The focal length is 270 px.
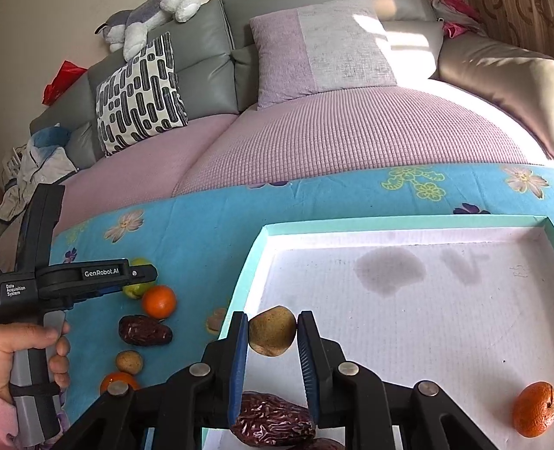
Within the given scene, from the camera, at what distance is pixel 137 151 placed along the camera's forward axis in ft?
2.412

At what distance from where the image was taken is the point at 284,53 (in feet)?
2.037

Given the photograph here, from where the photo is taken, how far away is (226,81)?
2.815 feet

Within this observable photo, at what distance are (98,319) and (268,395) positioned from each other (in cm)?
24.6

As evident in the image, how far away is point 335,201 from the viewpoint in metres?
0.296

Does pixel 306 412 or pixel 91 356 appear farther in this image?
pixel 91 356

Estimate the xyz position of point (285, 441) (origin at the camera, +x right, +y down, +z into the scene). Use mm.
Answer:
(6, 124, 116)

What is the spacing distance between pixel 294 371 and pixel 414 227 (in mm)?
154

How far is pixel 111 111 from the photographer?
0.773 m

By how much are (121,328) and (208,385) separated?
0.625ft

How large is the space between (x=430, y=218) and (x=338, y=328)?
122 millimetres

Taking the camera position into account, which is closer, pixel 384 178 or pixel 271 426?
pixel 271 426

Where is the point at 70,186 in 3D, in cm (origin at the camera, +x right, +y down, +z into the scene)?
(-81.0, -17.6, 81.7)

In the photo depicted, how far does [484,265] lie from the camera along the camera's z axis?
18.0 cm

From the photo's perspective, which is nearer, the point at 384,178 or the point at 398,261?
the point at 398,261

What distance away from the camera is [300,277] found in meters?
0.229

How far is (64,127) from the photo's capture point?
105.3cm
